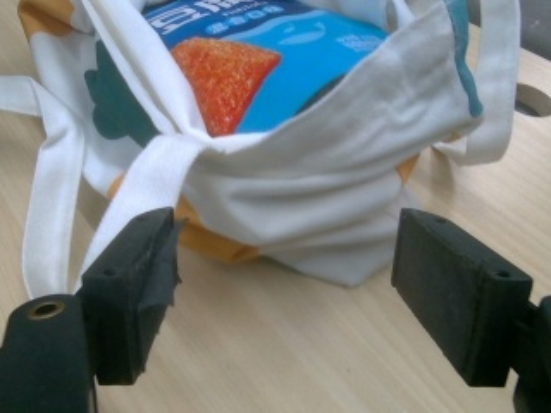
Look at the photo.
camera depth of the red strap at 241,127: can't see any red strap
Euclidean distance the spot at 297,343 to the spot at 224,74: 0.15 meters
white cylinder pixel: not in view
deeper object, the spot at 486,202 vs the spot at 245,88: the spot at 486,202
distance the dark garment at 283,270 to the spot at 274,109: not visible
